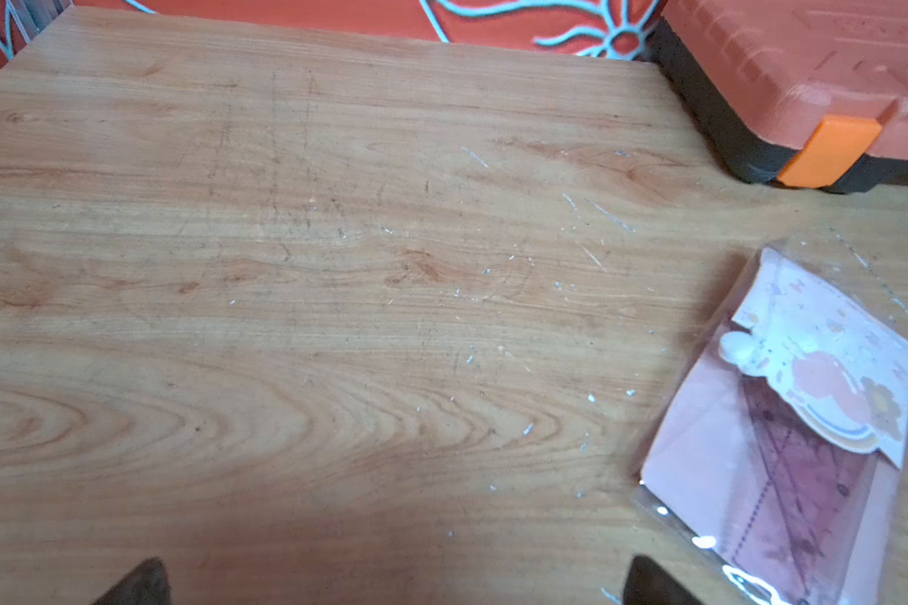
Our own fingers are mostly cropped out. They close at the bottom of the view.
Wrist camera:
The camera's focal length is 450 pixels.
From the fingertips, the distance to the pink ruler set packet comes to 169 mm.
